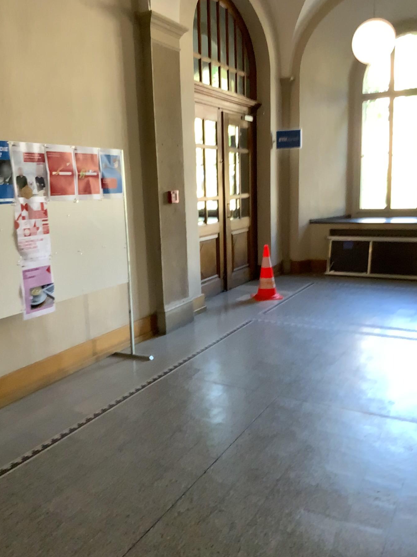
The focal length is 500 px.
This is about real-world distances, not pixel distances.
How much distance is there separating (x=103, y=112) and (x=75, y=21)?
2.55ft

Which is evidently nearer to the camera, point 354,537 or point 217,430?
point 354,537

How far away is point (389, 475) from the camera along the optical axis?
9.08 ft

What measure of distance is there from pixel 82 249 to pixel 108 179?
687 mm

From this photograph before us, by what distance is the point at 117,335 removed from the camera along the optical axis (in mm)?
4979

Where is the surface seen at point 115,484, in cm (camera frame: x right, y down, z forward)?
(-51, 112, 274)

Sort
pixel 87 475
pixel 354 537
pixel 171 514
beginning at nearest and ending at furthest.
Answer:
pixel 354 537
pixel 171 514
pixel 87 475

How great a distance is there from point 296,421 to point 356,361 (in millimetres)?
1347

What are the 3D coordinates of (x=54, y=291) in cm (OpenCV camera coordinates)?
(-118, 10, 383)

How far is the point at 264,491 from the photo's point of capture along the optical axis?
8.67 feet

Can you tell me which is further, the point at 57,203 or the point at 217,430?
the point at 57,203

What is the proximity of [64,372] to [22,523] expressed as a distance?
6.47 feet

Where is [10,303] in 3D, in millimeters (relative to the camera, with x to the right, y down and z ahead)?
(-1395, 173, 3502)

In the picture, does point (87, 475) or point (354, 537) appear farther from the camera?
point (87, 475)

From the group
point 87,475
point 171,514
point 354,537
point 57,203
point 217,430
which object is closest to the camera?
point 354,537

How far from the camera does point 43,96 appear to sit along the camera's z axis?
394 centimetres

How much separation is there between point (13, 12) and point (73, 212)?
1.52 m

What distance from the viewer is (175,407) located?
3.67m

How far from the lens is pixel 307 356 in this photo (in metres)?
4.64

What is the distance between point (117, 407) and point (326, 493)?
1.69 meters

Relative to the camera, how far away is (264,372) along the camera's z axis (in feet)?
14.0

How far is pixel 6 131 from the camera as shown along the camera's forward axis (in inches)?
144

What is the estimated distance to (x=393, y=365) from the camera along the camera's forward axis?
172 inches
